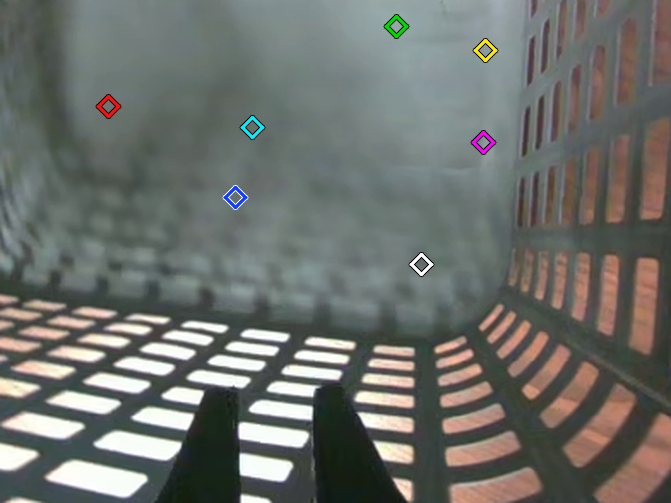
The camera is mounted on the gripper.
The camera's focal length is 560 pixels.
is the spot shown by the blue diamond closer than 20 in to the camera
yes

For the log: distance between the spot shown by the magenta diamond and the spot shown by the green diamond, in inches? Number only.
3.2

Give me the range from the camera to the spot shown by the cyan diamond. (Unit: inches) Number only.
13.0

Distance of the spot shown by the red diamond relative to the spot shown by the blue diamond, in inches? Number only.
4.2

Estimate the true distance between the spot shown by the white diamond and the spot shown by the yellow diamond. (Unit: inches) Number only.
4.8

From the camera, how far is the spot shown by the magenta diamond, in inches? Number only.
12.1

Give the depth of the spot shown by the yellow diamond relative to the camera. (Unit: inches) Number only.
12.0

